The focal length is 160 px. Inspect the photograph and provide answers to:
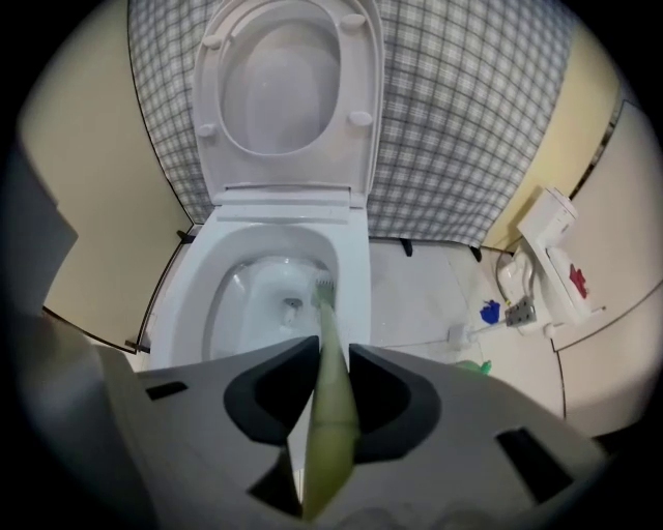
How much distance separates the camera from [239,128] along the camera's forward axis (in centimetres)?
24.4

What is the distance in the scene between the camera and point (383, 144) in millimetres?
450

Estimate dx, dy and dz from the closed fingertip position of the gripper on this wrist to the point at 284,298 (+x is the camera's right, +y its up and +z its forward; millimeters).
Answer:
(-142, -57, 362)

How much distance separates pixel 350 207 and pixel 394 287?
20.05 inches

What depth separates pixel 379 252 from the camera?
0.833m

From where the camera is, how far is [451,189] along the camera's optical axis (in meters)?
0.562

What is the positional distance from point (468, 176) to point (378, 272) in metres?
0.611

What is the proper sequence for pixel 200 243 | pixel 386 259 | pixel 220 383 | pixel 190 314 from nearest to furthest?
pixel 220 383 → pixel 190 314 → pixel 200 243 → pixel 386 259

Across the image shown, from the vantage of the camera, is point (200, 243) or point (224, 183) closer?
point (200, 243)

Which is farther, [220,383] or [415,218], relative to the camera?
[415,218]

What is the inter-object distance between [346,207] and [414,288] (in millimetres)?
591

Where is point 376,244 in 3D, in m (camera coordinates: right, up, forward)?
(0.250, 0.104, 0.863)

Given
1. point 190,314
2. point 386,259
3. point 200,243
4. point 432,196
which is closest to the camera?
point 190,314

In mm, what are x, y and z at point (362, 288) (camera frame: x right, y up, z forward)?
(44, -37, 227)

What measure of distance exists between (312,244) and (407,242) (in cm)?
68.6

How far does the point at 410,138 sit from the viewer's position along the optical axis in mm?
421

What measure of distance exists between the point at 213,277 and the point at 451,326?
2.918ft

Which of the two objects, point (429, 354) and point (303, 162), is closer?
point (303, 162)

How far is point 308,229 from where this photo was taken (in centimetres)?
30.5

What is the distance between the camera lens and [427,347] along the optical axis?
0.543 m

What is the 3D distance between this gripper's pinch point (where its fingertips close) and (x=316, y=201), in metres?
0.277

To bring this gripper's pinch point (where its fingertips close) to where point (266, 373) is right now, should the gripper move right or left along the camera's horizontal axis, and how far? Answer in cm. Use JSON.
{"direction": "left", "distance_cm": 1.9}

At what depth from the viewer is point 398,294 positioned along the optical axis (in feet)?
2.251

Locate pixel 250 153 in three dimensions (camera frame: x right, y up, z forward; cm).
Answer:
(-15.7, 21.0, 24.4)

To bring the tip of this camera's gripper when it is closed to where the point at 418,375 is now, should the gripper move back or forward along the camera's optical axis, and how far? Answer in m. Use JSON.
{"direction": "back", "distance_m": 0.056}

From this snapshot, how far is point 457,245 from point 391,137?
870 millimetres

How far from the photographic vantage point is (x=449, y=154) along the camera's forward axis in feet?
1.454
